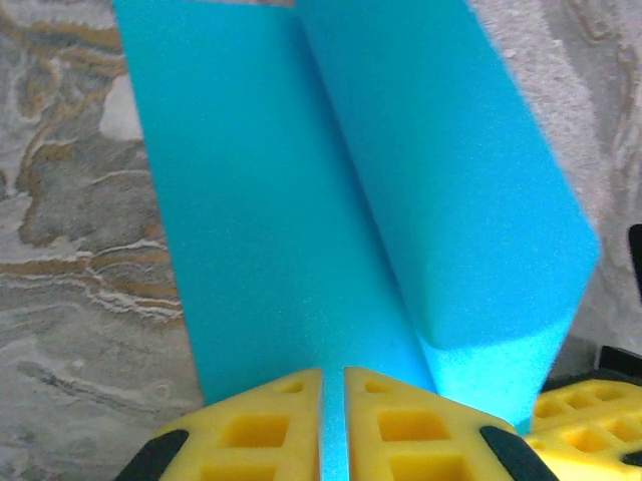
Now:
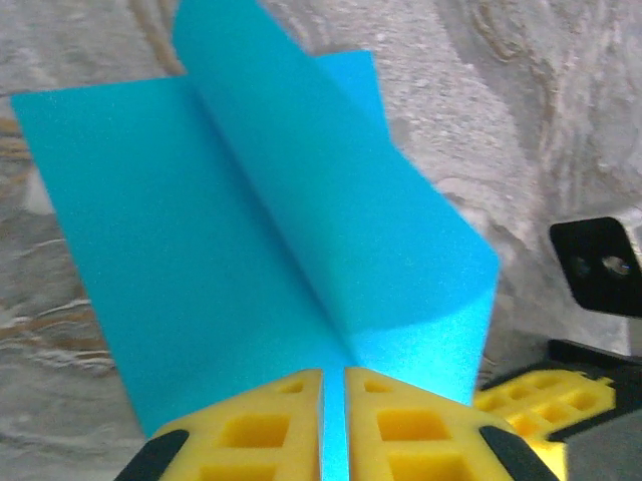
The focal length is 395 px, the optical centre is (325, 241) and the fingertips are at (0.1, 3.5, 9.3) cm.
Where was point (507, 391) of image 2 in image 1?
[562, 397]
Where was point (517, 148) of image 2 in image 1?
[592, 139]
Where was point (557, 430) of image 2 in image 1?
[632, 451]
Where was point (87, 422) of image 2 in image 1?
[142, 375]
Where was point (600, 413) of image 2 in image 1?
out of view
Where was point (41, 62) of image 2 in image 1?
out of view
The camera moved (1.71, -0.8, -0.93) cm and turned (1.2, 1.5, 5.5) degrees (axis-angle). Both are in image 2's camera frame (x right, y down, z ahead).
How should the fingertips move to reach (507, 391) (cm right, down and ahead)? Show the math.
In image 1: (562, 397)
Lens distortion: small
With the camera's turn undone = (562, 397) rotated by (-1.2, -1.5, -5.5) degrees = (564, 381)
Parallax in x = 564 - 507 = 57 px
Pixels from centre = 564 - 325 = 239 px
Depth = (focal length * move right - pixels from centre * move ahead) / parallax = (395 * 1.71 - 239 * (-0.93)) / 57 = (675.45 - (-222.27)) / 57 = 897.72 / 57 = 15.7 cm
Right of the camera = (x - centre x) * depth / focal length = (507 - 325) * 15.7 / 395 = 7.2 cm
Down from the camera = (y - centre y) * depth / focal length = (391 - 241) * 15.7 / 395 = 6.0 cm
Offset = (right, down, depth) - fingertips = (7.2, 6.0, 15.7) - (0.1, 3.5, 9.3) = (7.1, 2.5, 6.4) cm
Would closing now pinch that exact spot? no
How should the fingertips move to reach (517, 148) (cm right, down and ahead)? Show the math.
In image 1: (592, 139)
Lens distortion: small
With the camera's turn undone = (592, 139) rotated by (-1.2, -1.5, -5.5) degrees = (565, 125)
Parallax in x = 565 - 517 = 48 px
Pixels from centre = 565 - 325 = 240 px
Depth = (focal length * move right - pixels from centre * move ahead) / parallax = (395 * 1.71 - 240 * (-0.93)) / 48 = (675.45 - (-223.2)) / 48 = 898.65 / 48 = 18.7 cm
Right of the camera = (x - centre x) * depth / focal length = (517 - 325) * 18.7 / 395 = 9.1 cm
Down from the camera = (y - centre y) * depth / focal length = (148 - 241) * 18.7 / 395 = -4.4 cm
Offset = (right, down, depth) - fingertips = (9.1, -4.4, 18.7) - (0.1, 3.5, 9.3) = (9.0, -7.9, 9.4) cm
Would closing now pinch that exact spot? no
